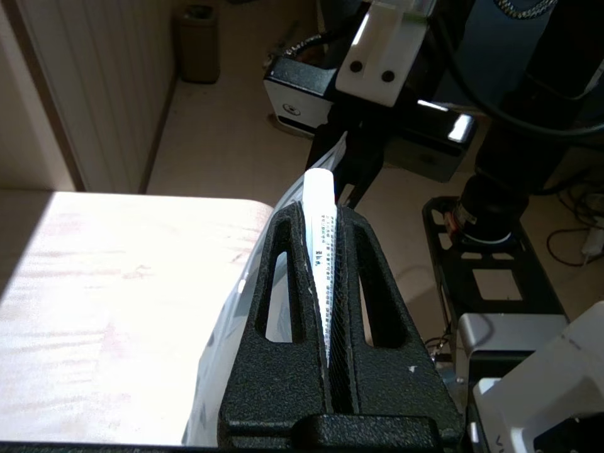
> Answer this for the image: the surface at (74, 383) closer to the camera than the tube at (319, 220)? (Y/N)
N
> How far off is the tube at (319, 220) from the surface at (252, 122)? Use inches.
67.4 inches
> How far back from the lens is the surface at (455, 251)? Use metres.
0.618 metres
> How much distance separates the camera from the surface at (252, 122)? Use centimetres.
175.3 centimetres
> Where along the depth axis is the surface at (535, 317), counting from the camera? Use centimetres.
54.2 centimetres
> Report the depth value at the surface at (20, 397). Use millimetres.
243 millimetres
